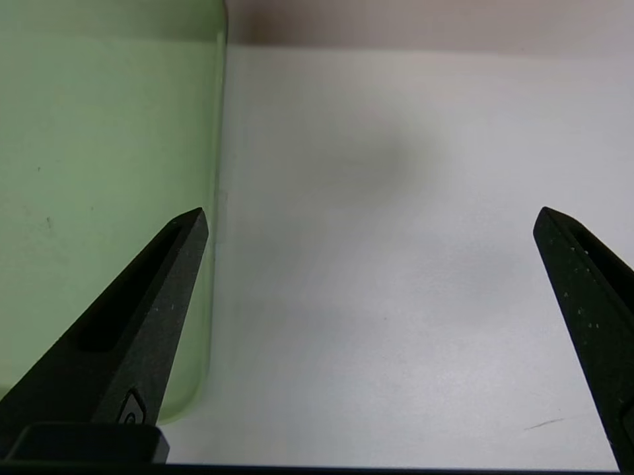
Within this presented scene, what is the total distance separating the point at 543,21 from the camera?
24.1cm

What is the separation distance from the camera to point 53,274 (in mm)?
269

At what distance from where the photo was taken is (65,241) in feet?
0.880

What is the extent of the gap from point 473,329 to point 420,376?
4.1 cm

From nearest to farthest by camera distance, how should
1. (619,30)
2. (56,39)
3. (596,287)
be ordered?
(596,287) < (619,30) < (56,39)

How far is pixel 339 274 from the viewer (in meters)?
0.251

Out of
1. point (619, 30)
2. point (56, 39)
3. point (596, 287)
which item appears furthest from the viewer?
point (56, 39)

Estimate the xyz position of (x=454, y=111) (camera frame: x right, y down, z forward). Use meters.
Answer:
(0.079, -0.072, 0.245)

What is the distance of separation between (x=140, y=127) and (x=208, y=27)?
72 mm

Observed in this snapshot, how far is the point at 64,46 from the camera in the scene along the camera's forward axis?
26.8 centimetres

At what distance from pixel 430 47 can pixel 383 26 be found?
1.19 inches

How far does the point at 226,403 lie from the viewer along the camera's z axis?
0.848 feet

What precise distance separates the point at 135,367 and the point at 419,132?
0.209 m

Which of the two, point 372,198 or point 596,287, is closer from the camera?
point 596,287

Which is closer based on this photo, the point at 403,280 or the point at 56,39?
the point at 403,280

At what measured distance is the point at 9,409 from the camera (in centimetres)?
6.7

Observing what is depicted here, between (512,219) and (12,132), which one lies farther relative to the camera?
(12,132)

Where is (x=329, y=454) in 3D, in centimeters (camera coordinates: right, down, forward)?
(0.8, 12.9, 25.2)

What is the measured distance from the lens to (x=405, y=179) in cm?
24.8

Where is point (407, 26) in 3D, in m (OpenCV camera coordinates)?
(0.053, -0.123, 0.249)

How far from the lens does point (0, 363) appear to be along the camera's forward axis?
0.898 ft

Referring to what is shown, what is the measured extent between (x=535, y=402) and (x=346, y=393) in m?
0.109

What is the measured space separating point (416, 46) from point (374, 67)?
2.7 centimetres
